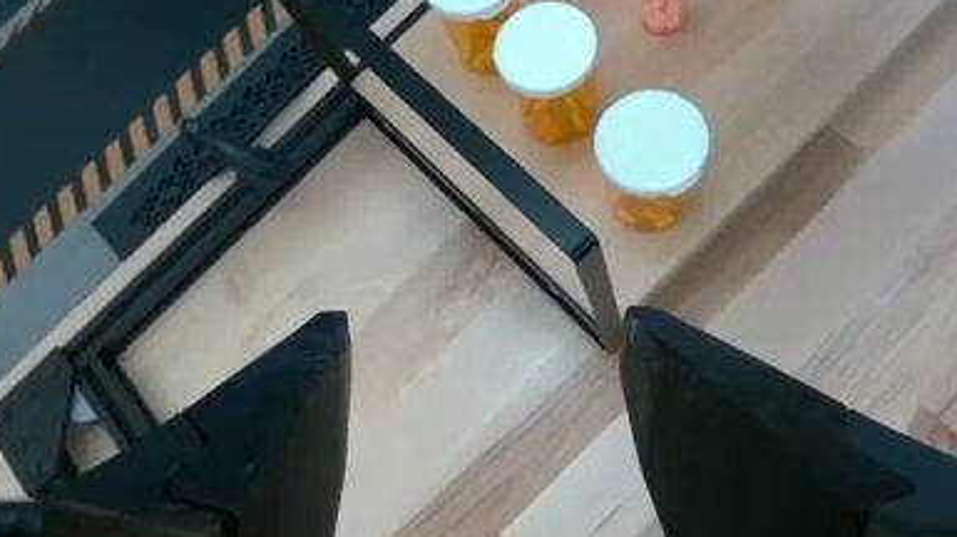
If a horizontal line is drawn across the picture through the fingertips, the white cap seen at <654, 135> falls above it.
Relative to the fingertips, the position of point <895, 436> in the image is lower.
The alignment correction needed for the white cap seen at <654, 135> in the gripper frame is 89 millimetres right and 29 millimetres down.
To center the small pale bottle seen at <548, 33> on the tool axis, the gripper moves 50 millimetres right and 6 millimetres up.
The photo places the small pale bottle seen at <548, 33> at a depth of 356 millimetres.
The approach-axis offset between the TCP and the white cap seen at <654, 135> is 222 millimetres.
